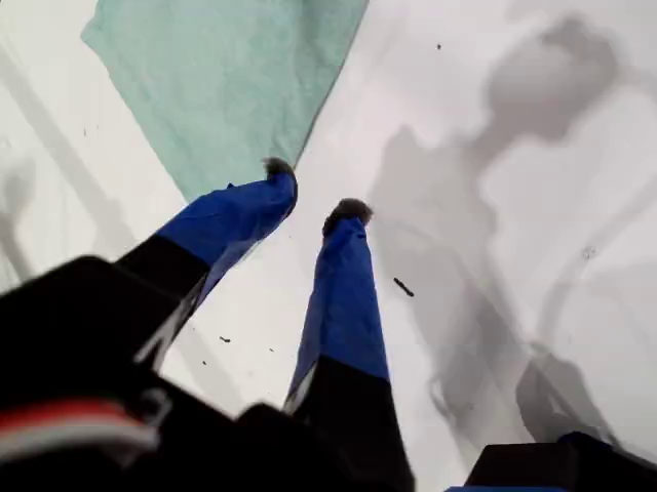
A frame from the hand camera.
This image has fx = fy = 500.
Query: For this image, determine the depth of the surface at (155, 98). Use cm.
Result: 39.0
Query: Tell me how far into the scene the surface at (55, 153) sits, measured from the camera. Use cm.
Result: 45.9
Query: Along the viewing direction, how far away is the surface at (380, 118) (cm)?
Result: 29.6
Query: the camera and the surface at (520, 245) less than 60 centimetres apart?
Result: yes
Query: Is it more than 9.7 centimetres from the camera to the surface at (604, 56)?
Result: yes
